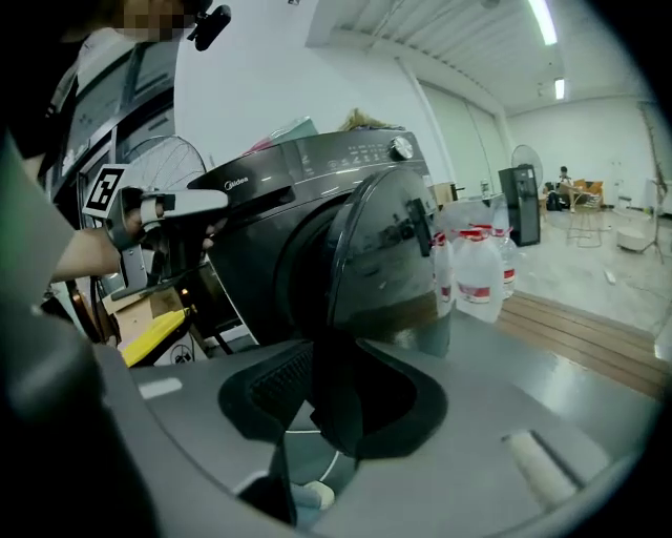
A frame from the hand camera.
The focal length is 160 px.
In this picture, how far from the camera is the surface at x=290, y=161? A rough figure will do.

0.27 metres

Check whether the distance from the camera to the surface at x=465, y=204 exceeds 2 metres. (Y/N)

N

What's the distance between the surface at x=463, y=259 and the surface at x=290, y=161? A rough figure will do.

0.87 metres

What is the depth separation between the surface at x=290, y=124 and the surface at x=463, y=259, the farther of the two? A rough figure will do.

0.41 metres

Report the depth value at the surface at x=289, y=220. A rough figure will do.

0.29 metres

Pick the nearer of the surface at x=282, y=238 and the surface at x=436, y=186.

the surface at x=282, y=238

